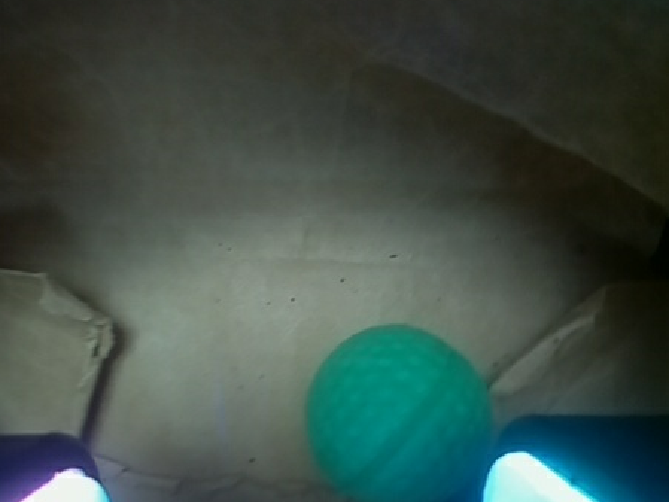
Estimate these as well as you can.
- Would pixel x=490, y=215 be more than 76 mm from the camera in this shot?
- Yes
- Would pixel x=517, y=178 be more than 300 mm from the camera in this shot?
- No
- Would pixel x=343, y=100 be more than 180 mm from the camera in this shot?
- No
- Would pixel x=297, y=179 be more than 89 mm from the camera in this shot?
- Yes
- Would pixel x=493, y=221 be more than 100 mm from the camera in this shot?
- Yes
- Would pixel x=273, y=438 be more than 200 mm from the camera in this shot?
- No
